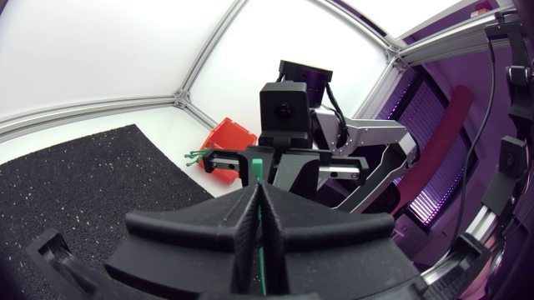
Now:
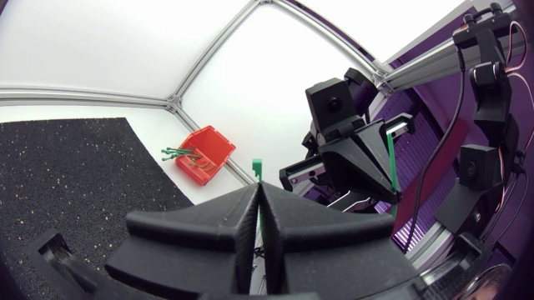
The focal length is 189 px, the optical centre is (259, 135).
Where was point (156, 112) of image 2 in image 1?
[164, 110]
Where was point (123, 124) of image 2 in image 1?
[134, 132]
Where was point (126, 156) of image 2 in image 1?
[146, 168]
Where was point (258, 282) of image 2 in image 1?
hidden
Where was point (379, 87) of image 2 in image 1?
[393, 62]
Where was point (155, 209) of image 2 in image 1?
hidden
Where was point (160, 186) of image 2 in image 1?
[190, 194]
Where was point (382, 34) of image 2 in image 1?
[395, 10]
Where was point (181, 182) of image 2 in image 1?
[210, 186]
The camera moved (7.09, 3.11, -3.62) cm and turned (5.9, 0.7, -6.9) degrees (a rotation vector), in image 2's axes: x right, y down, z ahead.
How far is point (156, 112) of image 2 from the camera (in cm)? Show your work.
Match in image 1: (164, 110)
Lens distortion: too large to triangulate
Depth by eye: about 76.9 cm
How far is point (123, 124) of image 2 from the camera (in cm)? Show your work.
Match in image 1: (134, 132)
Lens distortion: too large to triangulate
Depth by eye: about 50.6 cm
